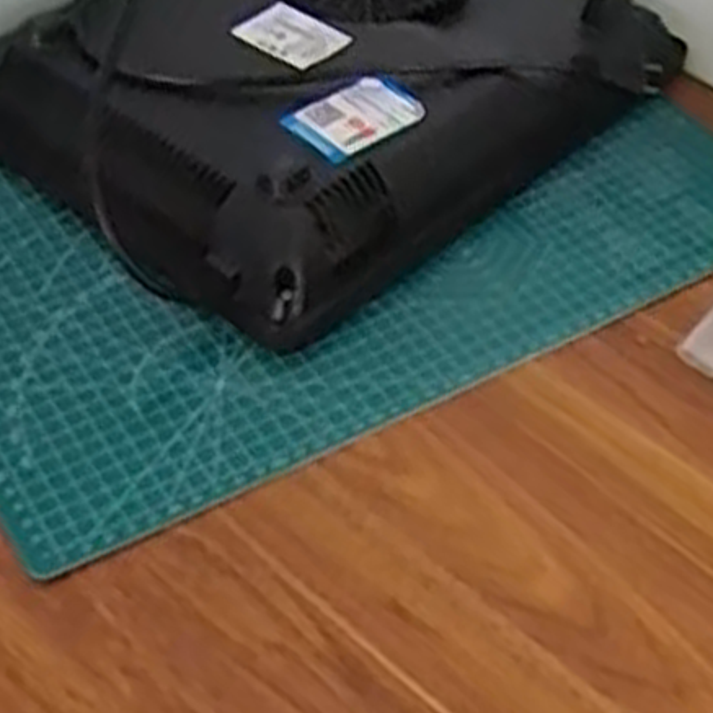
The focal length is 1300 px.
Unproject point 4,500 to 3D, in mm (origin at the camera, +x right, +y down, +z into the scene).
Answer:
(-147, 60, 553)

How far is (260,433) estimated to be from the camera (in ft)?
1.915

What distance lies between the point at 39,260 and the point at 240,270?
113mm

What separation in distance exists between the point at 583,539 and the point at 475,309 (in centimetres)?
14.2

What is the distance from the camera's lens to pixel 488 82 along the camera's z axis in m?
0.680

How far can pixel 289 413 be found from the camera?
59.0 centimetres

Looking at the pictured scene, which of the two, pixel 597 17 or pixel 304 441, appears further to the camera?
pixel 597 17

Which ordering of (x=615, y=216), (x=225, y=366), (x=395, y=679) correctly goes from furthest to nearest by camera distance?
(x=615, y=216) > (x=225, y=366) > (x=395, y=679)

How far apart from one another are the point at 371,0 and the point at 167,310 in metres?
0.244

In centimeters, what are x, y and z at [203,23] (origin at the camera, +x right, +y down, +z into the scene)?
(-9.9, -21.5, 85.6)

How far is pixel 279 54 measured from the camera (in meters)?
0.702

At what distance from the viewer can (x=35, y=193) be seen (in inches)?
27.35

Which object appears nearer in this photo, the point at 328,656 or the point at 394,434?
the point at 328,656

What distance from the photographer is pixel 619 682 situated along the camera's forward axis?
50.0cm

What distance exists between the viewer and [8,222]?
0.676m

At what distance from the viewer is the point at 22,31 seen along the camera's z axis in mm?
716

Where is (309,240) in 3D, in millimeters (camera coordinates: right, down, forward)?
(-22, -54, 614)

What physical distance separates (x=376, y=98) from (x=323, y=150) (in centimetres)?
4.9

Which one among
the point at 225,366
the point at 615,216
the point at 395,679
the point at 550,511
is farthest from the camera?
the point at 615,216

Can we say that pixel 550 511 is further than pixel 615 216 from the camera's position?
No

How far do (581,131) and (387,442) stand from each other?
23.9 centimetres

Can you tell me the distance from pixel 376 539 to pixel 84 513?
0.123m

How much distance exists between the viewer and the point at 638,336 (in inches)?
24.75
